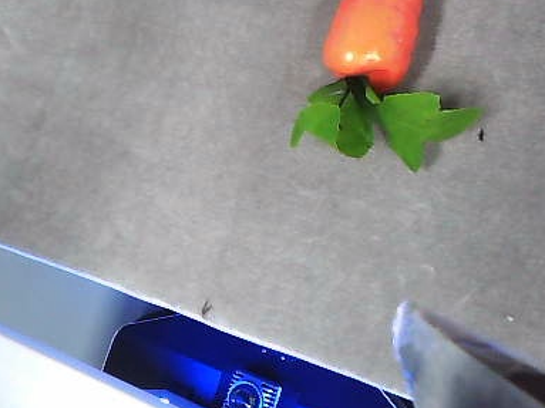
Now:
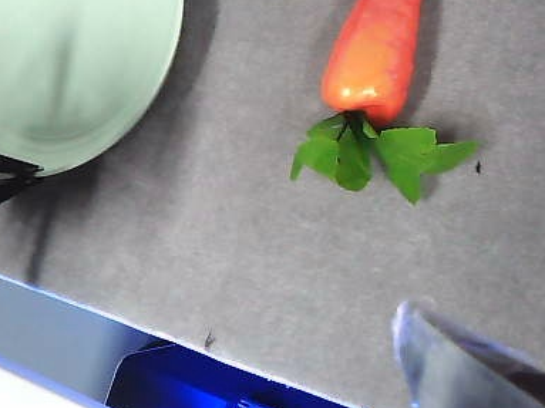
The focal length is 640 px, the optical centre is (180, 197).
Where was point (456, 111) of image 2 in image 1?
[459, 77]
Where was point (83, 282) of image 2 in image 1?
[79, 249]
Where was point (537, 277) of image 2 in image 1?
[537, 246]
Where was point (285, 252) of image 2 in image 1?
[283, 220]
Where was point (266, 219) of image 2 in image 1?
[265, 187]
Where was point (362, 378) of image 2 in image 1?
[358, 346]
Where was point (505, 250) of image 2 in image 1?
[506, 219]
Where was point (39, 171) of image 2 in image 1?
moved
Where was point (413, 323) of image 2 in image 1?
on the gripper
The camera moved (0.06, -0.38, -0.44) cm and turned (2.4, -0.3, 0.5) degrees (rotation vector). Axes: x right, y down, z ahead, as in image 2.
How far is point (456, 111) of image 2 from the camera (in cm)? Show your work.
In image 1: (459, 77)
Lens distortion: small
Without the rotation = (459, 77) rotated by (-2.4, 0.3, -0.5) degrees = (460, 102)
Disparity in y = 102 - 111 = -9 px, too small to triangulate
Depth: about 31.9 cm
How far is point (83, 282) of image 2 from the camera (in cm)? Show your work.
In image 1: (79, 249)
Lens distortion: small
Without the rotation = (79, 249) rotated by (-2.4, 0.3, -0.5) degrees = (83, 277)
Disparity in y = 277 - 282 = -5 px, too small to triangulate
Depth: about 38.8 cm
